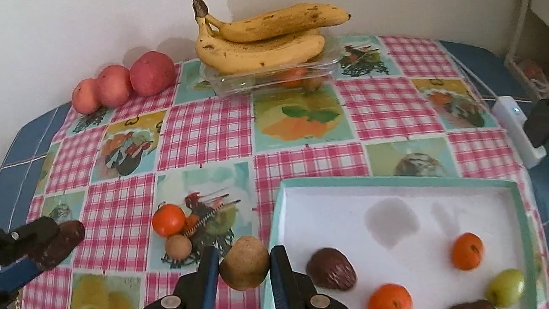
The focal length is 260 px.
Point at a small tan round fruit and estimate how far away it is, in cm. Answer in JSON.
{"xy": [244, 268], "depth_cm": 11.2}
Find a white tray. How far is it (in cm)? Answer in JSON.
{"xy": [402, 193], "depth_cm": 22.8}
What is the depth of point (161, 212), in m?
0.254
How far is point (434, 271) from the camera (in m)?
0.186
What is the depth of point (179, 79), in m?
0.419
